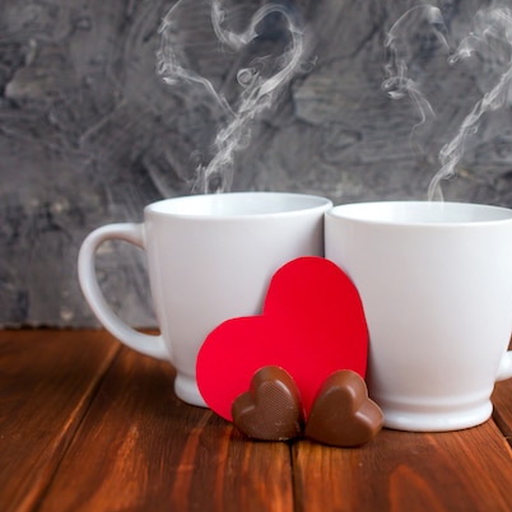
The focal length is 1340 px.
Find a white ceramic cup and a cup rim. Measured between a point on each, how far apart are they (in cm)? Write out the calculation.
White ceramic cup: at (445, 303), depth ≈ 54.9 cm
Cup rim: at (422, 214), depth ≈ 62.8 cm
Offset across the image ≈ 3.3 cm
Depth offset = 62.8 - 54.9 = 7.9 cm
Distance = √(offset across the image² + depth offset²) = √(3.3² + 7.9²) = 8.6 cm
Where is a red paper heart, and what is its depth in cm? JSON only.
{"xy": [288, 335], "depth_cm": 56.9}
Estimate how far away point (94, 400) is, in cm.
59.9
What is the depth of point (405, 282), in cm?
55.0
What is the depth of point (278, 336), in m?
0.570
